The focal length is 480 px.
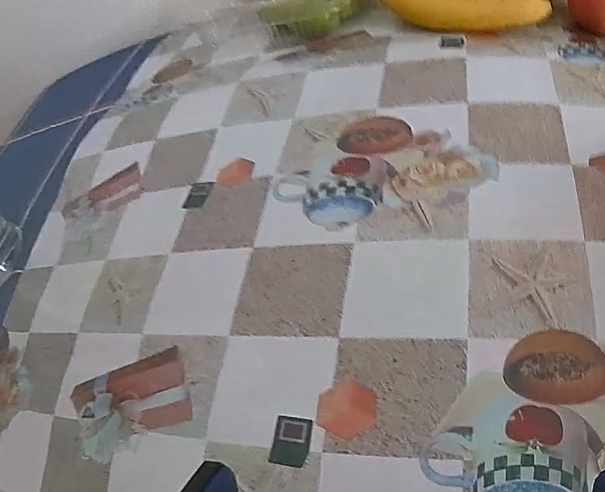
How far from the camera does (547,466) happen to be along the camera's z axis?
170 millimetres

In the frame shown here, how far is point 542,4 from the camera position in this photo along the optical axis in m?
0.345

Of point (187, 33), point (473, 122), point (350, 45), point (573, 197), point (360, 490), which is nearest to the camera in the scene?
point (360, 490)

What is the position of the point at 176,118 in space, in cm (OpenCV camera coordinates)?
(-12.2, -12.1, 42.7)

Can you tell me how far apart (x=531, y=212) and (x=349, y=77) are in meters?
0.201

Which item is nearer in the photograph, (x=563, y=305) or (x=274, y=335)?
(x=563, y=305)

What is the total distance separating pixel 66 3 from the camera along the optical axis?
23.19 inches

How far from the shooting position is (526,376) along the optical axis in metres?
0.200

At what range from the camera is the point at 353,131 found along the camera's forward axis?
339 millimetres

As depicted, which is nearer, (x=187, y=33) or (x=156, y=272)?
(x=156, y=272)

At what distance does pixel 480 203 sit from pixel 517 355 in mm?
99

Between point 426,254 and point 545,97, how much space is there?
164 mm

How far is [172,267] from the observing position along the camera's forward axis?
319 millimetres

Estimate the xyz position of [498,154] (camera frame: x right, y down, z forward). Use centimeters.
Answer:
(12.3, -6.3, 28.6)

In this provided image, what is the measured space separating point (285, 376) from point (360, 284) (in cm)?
6.4

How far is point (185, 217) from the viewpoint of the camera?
344 millimetres

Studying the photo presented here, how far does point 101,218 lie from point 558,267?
1.146ft

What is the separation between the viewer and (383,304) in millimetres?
248

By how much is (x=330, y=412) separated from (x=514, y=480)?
0.308 feet

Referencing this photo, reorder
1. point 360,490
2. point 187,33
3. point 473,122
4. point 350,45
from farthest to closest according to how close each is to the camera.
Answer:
point 187,33 > point 350,45 > point 473,122 > point 360,490

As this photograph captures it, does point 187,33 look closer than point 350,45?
No

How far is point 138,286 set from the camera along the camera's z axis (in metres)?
0.321

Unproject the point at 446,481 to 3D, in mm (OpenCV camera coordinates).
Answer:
(61, 103, 183)
